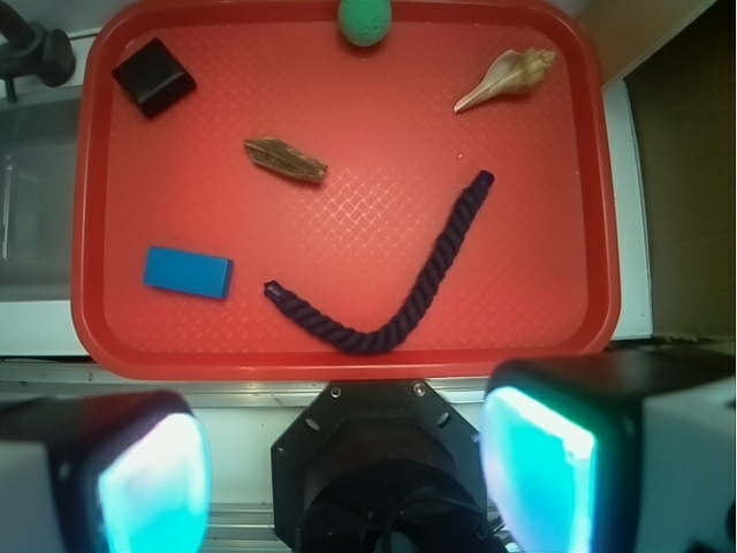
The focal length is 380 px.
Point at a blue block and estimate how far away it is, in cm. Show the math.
Pixel: (188, 271)
Edges: (146, 265), (229, 280)
Size in the image = √((229 - 146)² + (280 - 265)²) = 84 px
Actual size ≈ 6.5 cm
Distance from the camera = focal length · actual size / size in the image = 380 · 6.5 / 84 = 29.4 cm
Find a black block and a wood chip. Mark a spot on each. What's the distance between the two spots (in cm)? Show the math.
Black block: pixel (154, 77), depth ≈ 28.6 cm
Wood chip: pixel (286, 161), depth ≈ 29.7 cm
Difference in the image plane ≈ 12.3 cm
Depth difference = 29.7 - 28.6 = 1.1 cm
Straight-line distance = √(difference in the image plane² + depth difference²) = √(12.3² + 1.1²) = 12.3 cm
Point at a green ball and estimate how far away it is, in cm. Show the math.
Pixel: (364, 20)
Edges: (339, 23), (390, 23)
Size in the image = 390 - 339 = 51 px
Actual size ≈ 4.1 cm
Distance from the camera = focal length · actual size / size in the image = 380 · 4.1 / 51 = 30.5 cm
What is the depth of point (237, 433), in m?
0.293
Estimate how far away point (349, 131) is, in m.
0.309
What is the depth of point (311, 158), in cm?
29.7
